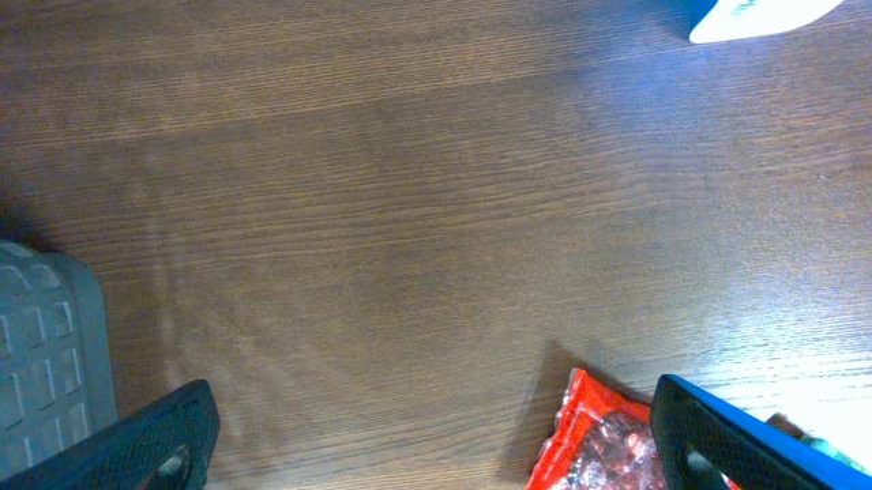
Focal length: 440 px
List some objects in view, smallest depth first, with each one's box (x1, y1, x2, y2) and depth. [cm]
1. gray plastic basket: [0, 241, 117, 480], 26.7 cm
2. red plastic snack bag: [527, 369, 666, 490], 30.6 cm

